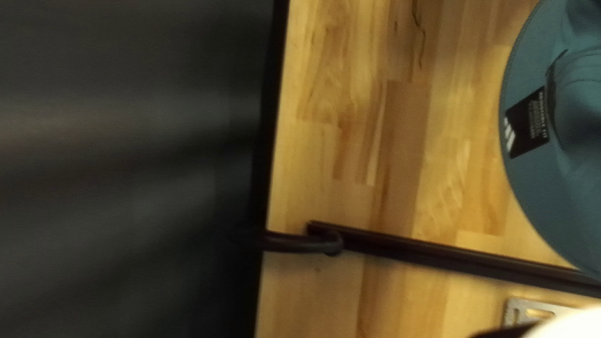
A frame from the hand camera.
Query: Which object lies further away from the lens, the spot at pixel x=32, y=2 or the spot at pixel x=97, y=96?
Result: spot at pixel x=97, y=96
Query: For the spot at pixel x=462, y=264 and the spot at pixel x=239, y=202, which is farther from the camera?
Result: spot at pixel x=239, y=202
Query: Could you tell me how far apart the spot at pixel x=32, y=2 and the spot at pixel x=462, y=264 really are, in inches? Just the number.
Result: 17.1
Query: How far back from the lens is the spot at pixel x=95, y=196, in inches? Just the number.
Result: 24.7
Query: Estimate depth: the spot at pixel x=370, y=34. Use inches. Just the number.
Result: 26.5
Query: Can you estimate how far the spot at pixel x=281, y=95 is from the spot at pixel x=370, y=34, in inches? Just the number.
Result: 4.5
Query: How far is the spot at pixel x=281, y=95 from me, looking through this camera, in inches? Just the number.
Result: 28.1
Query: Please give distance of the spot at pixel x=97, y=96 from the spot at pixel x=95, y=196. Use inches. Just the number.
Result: 3.6
